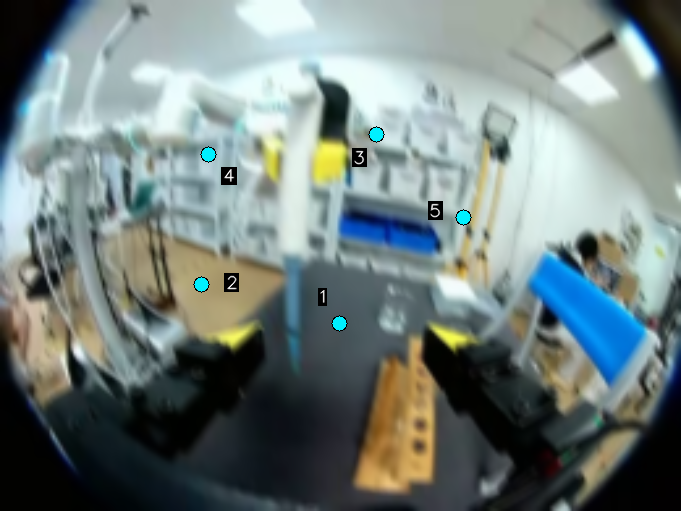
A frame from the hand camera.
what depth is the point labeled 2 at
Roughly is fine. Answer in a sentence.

In camera coordinates, the point labeled 2 has a depth of 1.8 meters.

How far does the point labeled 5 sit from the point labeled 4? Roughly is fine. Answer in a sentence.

From the point labeled 4 to the point labeled 5 it is 2.9 meters.

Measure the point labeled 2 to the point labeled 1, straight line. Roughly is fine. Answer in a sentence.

The direct distance between the point labeled 2 and the point labeled 1 works out to 1.9 meters.

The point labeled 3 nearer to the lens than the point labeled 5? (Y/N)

Y

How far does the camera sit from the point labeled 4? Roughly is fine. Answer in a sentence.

Measured from the camera, the point labeled 4 is 2.1 meters away.

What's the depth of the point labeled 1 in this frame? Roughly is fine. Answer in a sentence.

Seen from the camera, the point labeled 1 lies at a depth of 0.5 meters.

